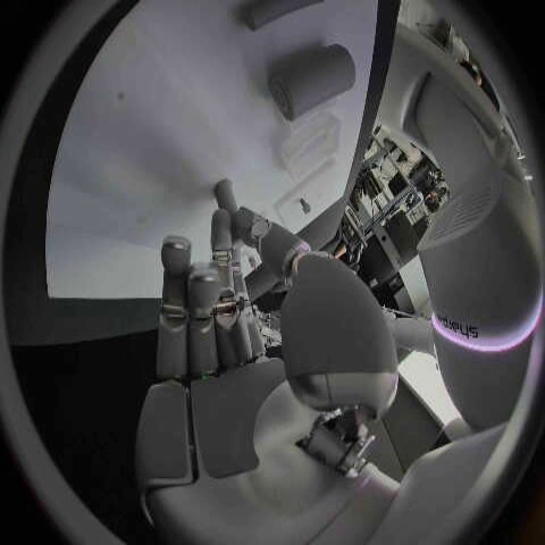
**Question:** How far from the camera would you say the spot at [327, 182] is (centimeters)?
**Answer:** It's 24.0cm away.

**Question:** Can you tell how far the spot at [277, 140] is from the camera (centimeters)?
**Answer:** Somewhere near 12.9cm.

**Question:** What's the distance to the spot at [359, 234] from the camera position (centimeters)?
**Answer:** 102.4cm.

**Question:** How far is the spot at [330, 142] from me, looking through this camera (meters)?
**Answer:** Somewhere near 0.164m.

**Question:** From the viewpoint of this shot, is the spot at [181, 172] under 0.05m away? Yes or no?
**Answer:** no

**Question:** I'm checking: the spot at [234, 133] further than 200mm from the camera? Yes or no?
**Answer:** no

